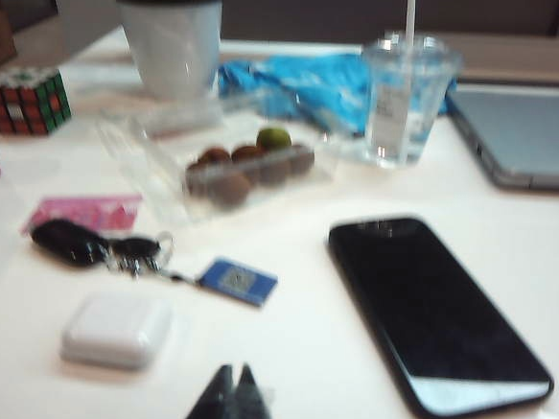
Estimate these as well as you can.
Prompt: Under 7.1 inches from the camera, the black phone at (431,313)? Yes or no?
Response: No.

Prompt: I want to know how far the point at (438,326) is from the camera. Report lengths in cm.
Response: Approximately 26 centimetres.

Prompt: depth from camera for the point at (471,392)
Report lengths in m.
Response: Approximately 0.23 metres.

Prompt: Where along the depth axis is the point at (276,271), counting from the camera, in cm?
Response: Approximately 32 centimetres.

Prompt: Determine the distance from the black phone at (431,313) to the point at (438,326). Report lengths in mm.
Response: Approximately 11 millimetres.

